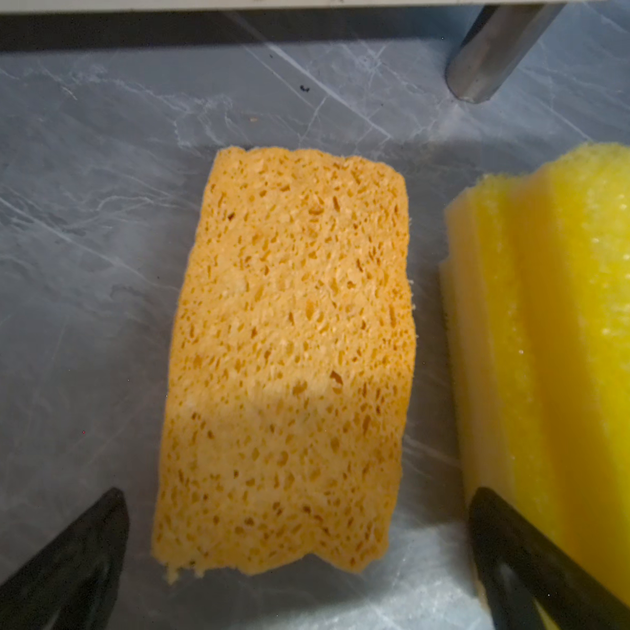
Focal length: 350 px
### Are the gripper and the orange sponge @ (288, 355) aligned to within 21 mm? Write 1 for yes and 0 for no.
0

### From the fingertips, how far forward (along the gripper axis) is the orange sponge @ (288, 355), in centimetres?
roughly 2.1 cm

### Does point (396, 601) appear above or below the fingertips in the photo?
below

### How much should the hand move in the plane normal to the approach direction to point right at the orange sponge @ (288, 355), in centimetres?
left by 0.2 cm and up by 3.3 cm

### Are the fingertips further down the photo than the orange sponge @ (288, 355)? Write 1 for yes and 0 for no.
1

